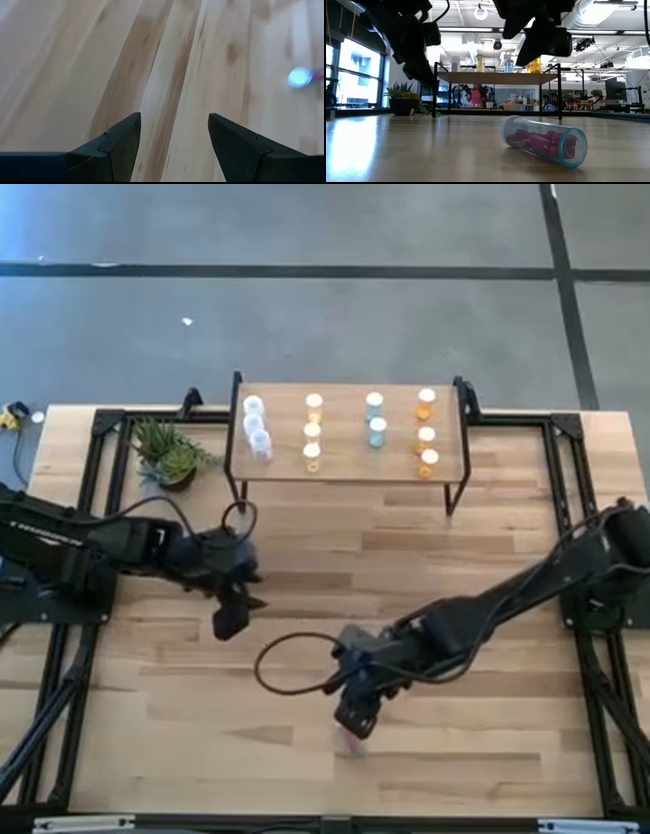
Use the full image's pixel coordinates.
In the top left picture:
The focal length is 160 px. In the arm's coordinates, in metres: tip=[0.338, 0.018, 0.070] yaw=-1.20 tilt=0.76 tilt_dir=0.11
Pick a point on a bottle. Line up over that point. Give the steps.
Bottle: pixel (299, 76)
Going straight down, the gripper lands at: (155, 135)
Offset right in the image ≈ 0.215 m
Offset up in the image ≈ 0.088 m
Image right, in the arm's axes = (cos(yaw), sin(yaw)) = (cos(-1.20), sin(-1.20)) = (0.362, -0.932)
Image up, in the arm's axes = (-sin(yaw), cos(yaw)) = (0.932, 0.362)
Move = offset right × image right + offset up × image up = 0.215 × (0.362, -0.932) + 0.088 × (0.932, 0.362) = (0.160, -0.169) m
Target = tip + move = (0.338, 0.018) + (0.160, -0.169) = (0.498, -0.151) m
Distance to move = √(0.160² + (-0.169)²) = 0.233 m
Lined up already (within 0.02 m)? 0.233 ≥ 0.02, so no
